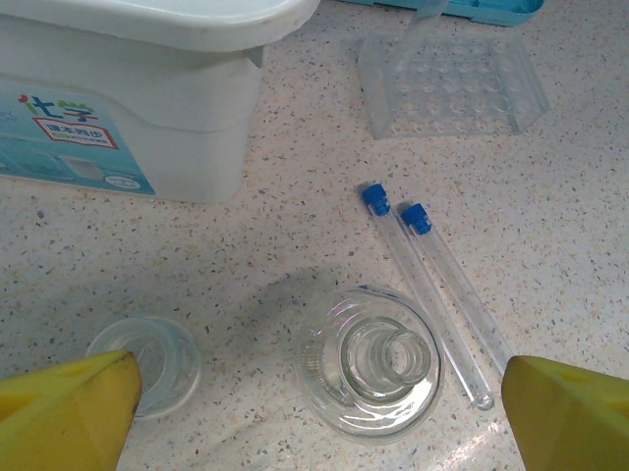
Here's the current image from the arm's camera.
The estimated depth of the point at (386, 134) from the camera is 11.7 in.
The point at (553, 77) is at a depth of 14.0 in.
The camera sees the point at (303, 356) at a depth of 7.9 in.
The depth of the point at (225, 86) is 5.0 in.
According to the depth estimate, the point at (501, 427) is 9.3 in from the camera.
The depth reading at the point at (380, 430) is 7.1 in.
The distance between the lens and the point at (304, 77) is 11.9 in.
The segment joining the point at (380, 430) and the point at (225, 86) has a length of 6.4 in.
